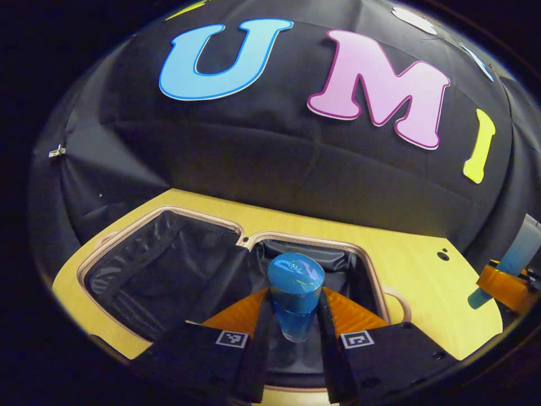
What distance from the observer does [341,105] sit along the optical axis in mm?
306

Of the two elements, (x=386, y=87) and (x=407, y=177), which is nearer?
(x=386, y=87)

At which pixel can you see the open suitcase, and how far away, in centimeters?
(173, 277), 25.7 centimeters

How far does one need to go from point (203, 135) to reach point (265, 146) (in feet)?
0.54

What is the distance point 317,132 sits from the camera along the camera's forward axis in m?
0.36

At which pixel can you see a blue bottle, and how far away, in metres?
[295, 291], 0.087 metres

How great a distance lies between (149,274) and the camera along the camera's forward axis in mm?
250

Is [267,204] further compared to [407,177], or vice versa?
[267,204]

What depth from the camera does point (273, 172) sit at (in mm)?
443

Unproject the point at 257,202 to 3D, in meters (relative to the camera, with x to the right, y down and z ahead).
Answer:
(-0.037, -0.001, 0.523)

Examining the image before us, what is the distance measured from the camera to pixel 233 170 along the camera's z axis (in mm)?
462

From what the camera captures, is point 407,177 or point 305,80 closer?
point 305,80

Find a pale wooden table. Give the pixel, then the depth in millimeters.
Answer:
(415,277), 301 millimeters

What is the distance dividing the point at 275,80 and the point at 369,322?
43.9 centimetres

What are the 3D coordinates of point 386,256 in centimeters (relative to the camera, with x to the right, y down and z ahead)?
(29.8, 16.0, 38.2)

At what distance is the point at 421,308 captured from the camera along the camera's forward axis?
8.23 inches

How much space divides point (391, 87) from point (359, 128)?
0.15 metres

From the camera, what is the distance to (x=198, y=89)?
1.043 feet

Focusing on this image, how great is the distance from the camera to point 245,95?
32.6cm

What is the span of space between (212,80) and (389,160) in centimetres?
47.4

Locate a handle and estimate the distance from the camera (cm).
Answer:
(400, 299), 24.6 cm
